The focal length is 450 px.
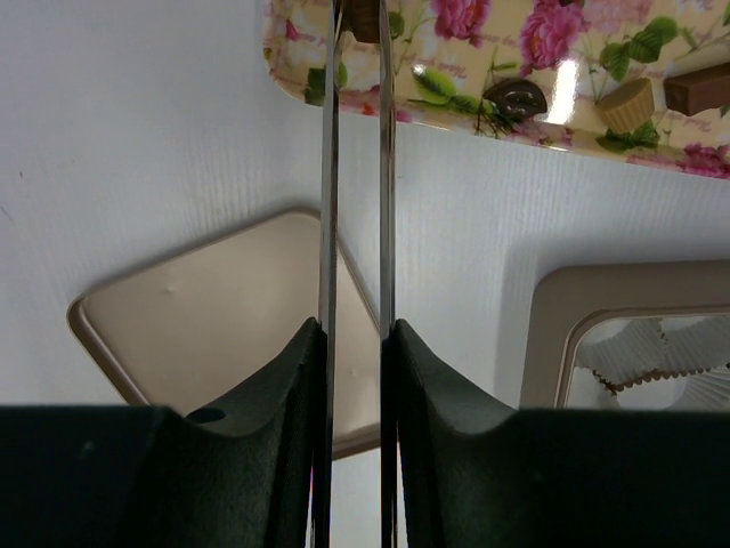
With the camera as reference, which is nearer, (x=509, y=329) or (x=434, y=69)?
(x=434, y=69)

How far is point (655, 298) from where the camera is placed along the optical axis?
228 mm

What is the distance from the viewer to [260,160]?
0.821ft

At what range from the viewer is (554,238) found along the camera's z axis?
0.872 feet

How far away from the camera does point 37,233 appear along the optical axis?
0.271 m

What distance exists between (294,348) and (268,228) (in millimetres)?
163

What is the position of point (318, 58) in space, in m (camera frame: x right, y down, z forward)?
(-0.024, -0.110, 0.226)

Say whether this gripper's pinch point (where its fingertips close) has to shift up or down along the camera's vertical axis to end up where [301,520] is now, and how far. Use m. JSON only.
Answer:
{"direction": "down", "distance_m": 0.031}

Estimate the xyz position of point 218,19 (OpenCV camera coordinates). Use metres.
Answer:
(-0.074, -0.128, 0.221)

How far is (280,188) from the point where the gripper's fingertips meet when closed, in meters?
0.135

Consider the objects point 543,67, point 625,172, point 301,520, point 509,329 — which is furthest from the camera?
point 509,329

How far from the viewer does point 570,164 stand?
0.814ft

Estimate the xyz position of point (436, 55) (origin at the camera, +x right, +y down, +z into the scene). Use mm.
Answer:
(35, -111, 223)

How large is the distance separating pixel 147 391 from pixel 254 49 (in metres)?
0.241

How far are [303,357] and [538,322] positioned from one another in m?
0.206

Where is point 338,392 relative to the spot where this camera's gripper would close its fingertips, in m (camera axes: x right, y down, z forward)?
(-0.016, 0.063, 0.167)

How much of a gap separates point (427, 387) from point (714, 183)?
257 millimetres

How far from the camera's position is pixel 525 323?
29.1cm

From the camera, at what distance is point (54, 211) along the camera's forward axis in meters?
0.265

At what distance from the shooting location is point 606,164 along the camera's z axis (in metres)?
0.247

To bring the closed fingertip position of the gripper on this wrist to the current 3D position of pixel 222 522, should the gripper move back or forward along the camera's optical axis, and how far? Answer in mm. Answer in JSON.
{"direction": "back", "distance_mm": 99}

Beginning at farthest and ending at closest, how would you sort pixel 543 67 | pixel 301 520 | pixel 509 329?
1. pixel 509 329
2. pixel 543 67
3. pixel 301 520

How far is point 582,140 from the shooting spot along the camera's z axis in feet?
0.763

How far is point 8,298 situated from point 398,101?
279 millimetres

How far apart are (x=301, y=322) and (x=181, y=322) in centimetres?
8.0

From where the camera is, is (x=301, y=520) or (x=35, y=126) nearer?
(x=301, y=520)

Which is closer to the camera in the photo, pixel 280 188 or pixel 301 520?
pixel 301 520
